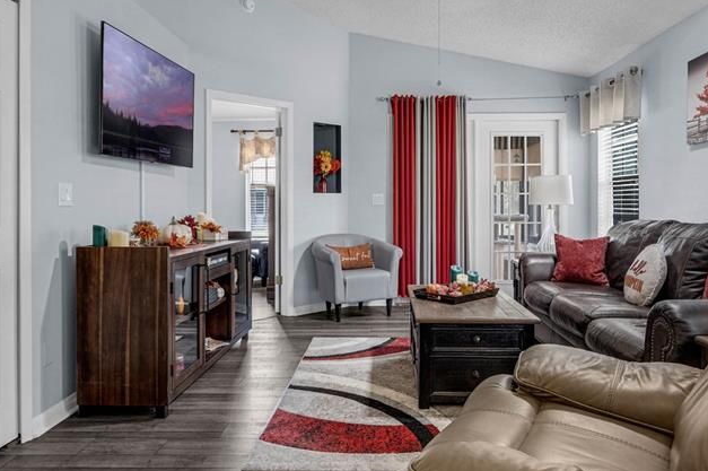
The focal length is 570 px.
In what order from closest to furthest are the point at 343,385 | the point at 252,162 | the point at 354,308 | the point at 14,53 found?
the point at 14,53
the point at 343,385
the point at 354,308
the point at 252,162

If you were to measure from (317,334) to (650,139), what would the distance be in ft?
10.7

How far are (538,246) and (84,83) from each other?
15.4 ft

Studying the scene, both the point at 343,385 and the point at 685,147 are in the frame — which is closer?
the point at 343,385

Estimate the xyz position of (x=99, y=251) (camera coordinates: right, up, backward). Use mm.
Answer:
(-1290, -76, -2937)

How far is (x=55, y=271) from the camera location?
2.89m

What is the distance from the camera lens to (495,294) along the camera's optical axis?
11.7 ft

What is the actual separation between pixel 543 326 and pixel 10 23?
151 inches

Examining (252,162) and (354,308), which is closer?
(354,308)

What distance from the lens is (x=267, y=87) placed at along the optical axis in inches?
204

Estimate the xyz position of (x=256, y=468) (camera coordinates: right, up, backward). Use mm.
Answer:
(-390, -937, -2357)

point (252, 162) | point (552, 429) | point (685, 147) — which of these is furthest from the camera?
point (252, 162)

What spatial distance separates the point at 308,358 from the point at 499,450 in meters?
3.11

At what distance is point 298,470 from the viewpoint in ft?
7.68

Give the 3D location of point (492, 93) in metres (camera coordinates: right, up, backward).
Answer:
(1.52, 1.56, -6.12)

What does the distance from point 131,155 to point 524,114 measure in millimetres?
4262

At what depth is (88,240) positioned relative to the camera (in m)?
3.17

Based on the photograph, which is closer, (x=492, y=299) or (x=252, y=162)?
(x=492, y=299)

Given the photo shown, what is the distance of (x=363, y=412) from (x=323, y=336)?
174 cm

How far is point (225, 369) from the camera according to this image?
3801 millimetres

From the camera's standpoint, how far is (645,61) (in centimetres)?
479

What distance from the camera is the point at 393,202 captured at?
6.08 meters

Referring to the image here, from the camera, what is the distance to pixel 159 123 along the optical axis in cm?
377
